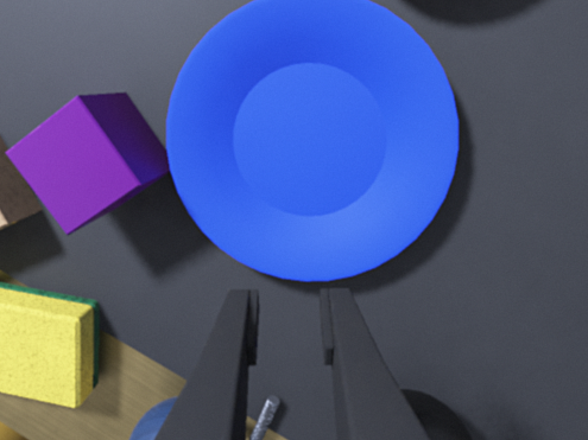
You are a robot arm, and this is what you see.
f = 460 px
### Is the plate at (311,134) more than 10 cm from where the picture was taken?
Yes

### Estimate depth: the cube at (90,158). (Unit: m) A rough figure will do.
About 0.21 m

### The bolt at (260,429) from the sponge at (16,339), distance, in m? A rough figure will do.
About 0.16 m

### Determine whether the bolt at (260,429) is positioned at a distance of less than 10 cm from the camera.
No

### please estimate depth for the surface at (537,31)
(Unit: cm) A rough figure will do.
About 22 cm

